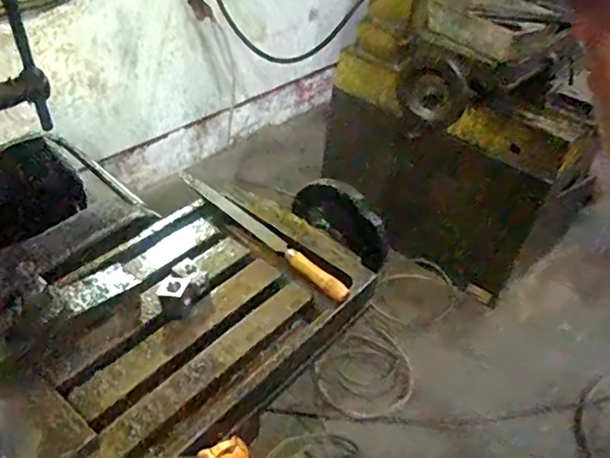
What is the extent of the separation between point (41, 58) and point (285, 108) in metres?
1.220

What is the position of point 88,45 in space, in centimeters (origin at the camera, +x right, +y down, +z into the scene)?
(-65.0, -55.0, 160.3)

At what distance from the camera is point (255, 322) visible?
539mm

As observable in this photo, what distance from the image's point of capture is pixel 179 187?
199.3cm

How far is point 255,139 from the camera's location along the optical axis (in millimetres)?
2444

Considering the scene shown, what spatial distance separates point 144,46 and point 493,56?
1.081 meters

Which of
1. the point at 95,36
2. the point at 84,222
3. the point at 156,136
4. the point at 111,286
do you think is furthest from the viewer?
the point at 156,136

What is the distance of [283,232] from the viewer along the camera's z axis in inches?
26.07

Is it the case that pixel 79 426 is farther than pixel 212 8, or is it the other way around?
pixel 212 8

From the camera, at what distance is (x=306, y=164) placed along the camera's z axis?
2.512 meters

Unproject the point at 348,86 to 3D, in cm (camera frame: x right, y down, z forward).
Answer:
(13.5, -45.0, 174.5)

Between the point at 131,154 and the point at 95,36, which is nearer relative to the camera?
the point at 95,36

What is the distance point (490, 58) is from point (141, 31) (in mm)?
1066

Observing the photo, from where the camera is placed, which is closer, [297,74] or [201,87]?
[201,87]

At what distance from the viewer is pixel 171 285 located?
1.762ft

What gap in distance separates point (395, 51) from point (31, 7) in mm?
1036

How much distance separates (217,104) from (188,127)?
0.142 metres

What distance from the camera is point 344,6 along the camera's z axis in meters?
2.596

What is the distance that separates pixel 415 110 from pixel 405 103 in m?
0.027

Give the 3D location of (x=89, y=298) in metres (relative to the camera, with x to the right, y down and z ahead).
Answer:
(-0.201, 0.065, 0.497)

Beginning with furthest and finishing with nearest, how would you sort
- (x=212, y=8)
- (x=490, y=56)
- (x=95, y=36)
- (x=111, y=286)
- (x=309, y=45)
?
(x=309, y=45)
(x=212, y=8)
(x=95, y=36)
(x=490, y=56)
(x=111, y=286)

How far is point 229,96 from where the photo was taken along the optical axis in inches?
84.36

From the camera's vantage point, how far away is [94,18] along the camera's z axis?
1565 mm
